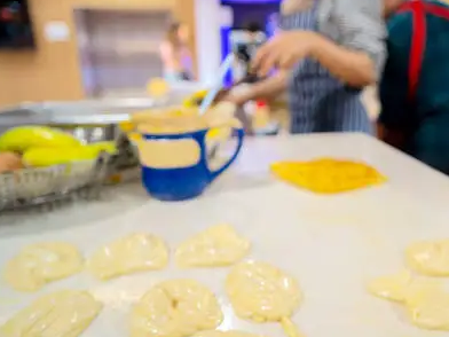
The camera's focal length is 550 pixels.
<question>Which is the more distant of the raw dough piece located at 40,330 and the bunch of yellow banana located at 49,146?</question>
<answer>bunch of yellow banana</answer>
